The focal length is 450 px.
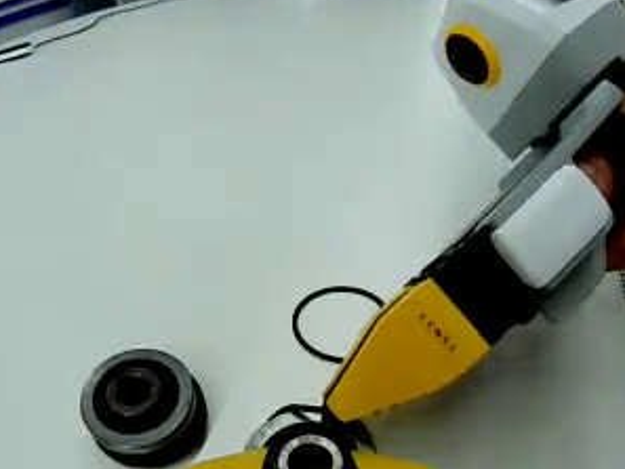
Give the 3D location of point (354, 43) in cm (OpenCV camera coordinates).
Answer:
(6.2, -28.0, 60.8)

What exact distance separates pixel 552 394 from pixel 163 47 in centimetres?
64.8

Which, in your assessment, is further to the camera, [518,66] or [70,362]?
[70,362]

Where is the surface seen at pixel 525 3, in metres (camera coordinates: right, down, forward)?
(0.073, -0.080, 0.126)

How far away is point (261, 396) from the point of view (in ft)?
0.522

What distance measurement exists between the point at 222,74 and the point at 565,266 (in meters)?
0.444

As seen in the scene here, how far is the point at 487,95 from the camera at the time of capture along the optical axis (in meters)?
0.162

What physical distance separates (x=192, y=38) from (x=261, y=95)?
316 millimetres

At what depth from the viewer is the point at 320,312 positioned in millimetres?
195

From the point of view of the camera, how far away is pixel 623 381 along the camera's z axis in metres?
0.158

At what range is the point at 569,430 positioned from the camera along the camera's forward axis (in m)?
0.143

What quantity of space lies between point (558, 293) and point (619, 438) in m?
0.086

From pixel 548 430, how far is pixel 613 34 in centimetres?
14.7

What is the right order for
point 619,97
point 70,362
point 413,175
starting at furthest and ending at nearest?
point 413,175
point 70,362
point 619,97

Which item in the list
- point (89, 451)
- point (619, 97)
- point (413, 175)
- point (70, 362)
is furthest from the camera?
point (413, 175)

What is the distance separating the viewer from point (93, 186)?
278 mm

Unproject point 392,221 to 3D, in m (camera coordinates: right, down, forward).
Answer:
(0.045, -0.007, 0.251)

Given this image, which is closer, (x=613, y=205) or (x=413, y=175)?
(x=613, y=205)

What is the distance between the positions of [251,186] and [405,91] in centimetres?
23.4

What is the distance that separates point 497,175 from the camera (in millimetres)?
300

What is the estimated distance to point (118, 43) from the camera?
2.161ft

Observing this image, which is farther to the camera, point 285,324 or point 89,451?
point 285,324

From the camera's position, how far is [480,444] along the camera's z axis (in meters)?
0.142
